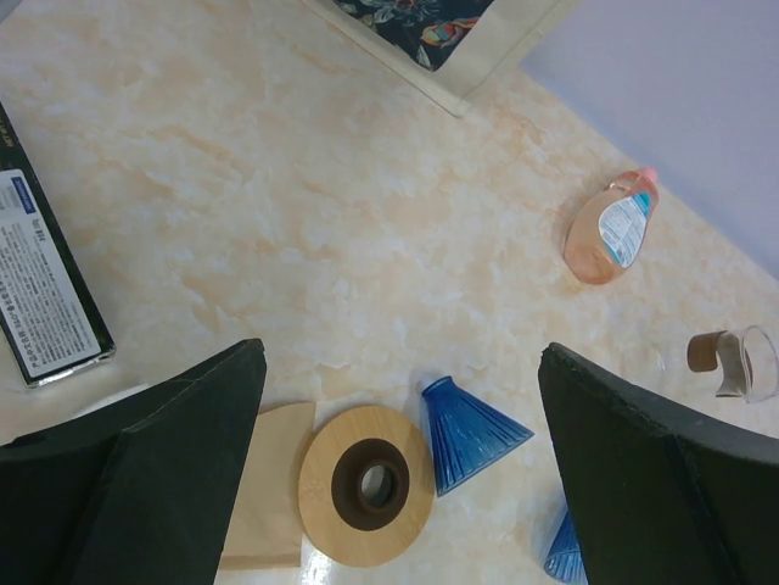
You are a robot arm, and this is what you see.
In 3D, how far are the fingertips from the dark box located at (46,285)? around 241 mm
